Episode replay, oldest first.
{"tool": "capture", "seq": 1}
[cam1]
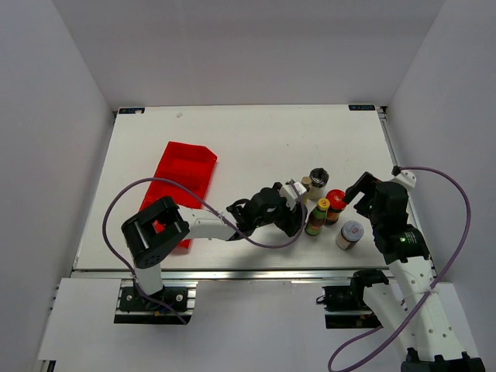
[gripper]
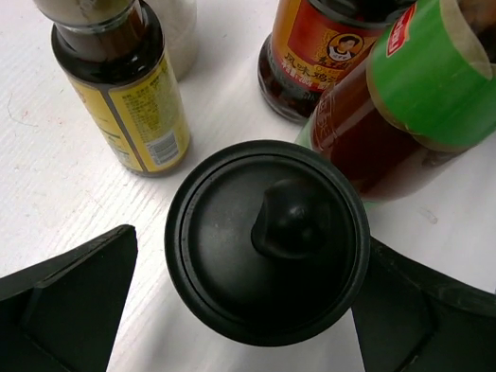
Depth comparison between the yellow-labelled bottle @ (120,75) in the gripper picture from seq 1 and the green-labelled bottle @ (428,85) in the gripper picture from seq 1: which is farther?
yellow-labelled bottle
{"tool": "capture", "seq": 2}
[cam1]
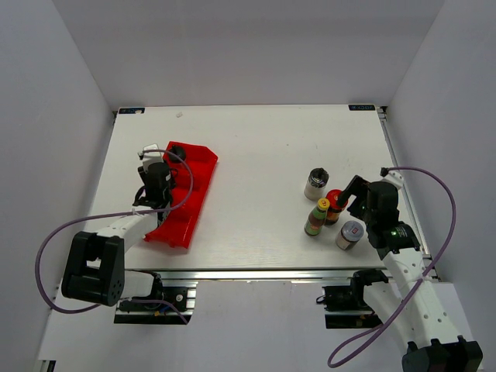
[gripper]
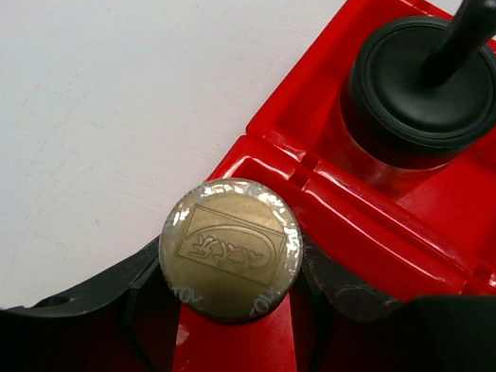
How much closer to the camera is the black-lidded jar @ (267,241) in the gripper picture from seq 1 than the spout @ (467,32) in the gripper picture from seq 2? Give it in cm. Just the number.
2.7
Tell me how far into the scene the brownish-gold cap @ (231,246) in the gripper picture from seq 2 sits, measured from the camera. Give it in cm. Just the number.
9.2
